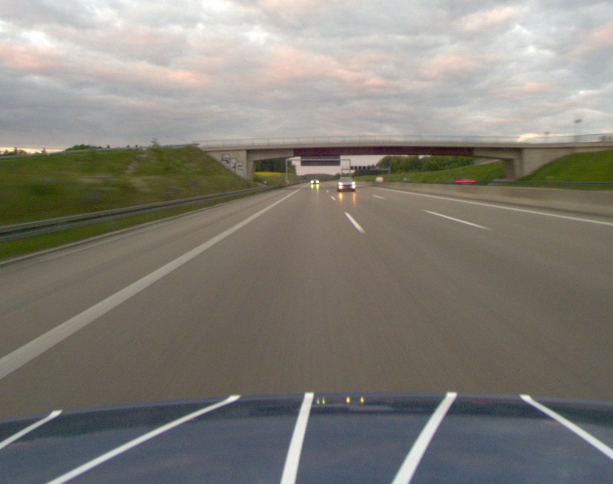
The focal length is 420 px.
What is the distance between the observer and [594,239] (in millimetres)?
10076

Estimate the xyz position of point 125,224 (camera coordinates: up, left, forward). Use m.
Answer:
(0.63, 6.02, 14.10)

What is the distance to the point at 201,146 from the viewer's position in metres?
65.8

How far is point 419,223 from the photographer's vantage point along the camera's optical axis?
1454cm

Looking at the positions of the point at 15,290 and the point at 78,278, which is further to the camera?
the point at 78,278

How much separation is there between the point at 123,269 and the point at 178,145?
6029 cm

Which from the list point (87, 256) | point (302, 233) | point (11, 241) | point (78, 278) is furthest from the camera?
point (302, 233)

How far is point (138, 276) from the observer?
25.0ft

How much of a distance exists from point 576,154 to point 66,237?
66968 mm

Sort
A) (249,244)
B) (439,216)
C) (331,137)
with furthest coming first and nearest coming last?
(331,137), (439,216), (249,244)

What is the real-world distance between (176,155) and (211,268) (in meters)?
58.2

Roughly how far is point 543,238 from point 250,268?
24.2 feet

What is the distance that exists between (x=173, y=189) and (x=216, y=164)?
3637 centimetres

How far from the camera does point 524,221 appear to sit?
1430 cm

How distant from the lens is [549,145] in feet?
210

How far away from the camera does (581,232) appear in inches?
450

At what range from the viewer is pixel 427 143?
213ft

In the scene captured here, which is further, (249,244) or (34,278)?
(249,244)

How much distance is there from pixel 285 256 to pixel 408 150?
61.8m

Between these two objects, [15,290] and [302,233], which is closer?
[15,290]

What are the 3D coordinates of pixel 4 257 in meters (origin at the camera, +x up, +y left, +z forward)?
(-0.28, 6.50, 9.25)

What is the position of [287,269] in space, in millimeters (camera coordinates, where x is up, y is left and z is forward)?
(-466, 349, 7922)

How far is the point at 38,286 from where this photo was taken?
7182mm
